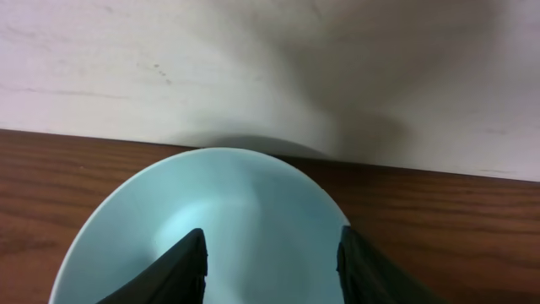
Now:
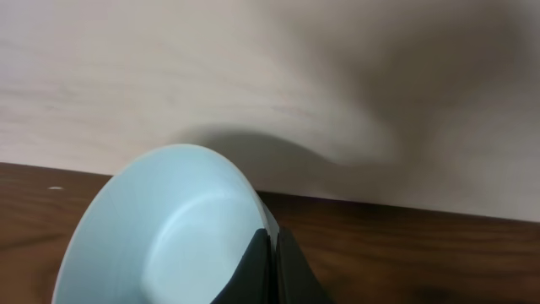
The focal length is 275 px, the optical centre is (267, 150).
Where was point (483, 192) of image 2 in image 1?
out of view
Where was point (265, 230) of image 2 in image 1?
on the gripper
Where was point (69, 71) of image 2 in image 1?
out of view
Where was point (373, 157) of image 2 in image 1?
[475, 74]
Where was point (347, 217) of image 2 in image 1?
[377, 189]
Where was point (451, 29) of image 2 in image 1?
out of view
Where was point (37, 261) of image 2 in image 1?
out of view
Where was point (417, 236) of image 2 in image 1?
[476, 214]
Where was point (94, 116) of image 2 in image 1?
out of view
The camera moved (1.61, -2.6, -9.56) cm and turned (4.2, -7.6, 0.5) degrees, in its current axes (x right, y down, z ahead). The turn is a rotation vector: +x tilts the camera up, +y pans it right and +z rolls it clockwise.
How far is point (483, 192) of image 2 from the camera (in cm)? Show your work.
Match in image 1: out of view, so can't triangulate
Depth ≈ 20.4 cm
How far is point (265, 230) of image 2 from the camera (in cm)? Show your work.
Match in image 1: it moves with the camera, so can't triangulate
Depth ≈ 8.5 cm
